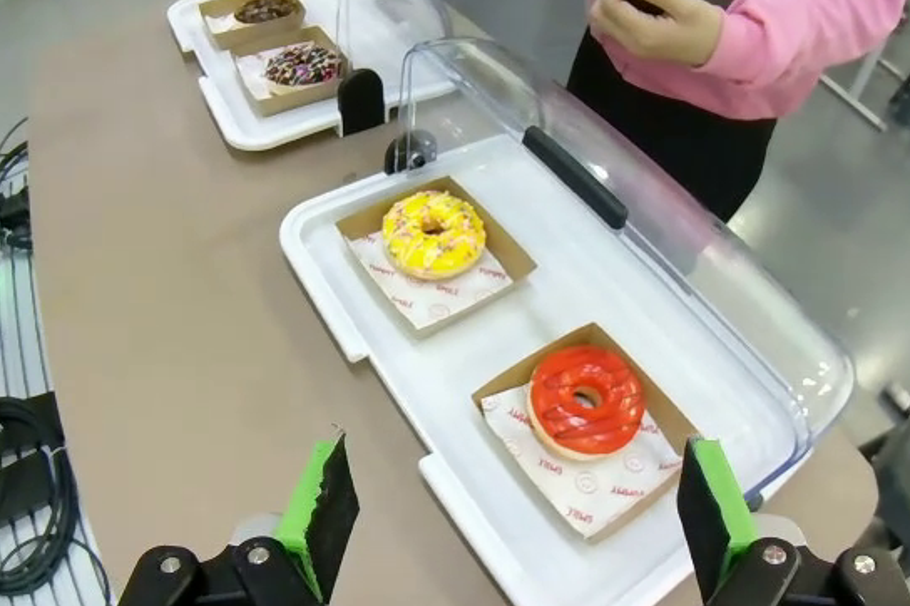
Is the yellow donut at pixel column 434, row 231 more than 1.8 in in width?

Yes

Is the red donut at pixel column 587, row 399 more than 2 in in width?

Yes

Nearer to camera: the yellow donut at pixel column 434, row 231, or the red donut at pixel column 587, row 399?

The red donut

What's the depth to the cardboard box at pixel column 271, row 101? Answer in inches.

Approx. 25 in

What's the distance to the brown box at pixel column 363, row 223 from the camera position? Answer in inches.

Approx. 22 in

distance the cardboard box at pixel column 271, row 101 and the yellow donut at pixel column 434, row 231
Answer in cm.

Approx. 27 cm

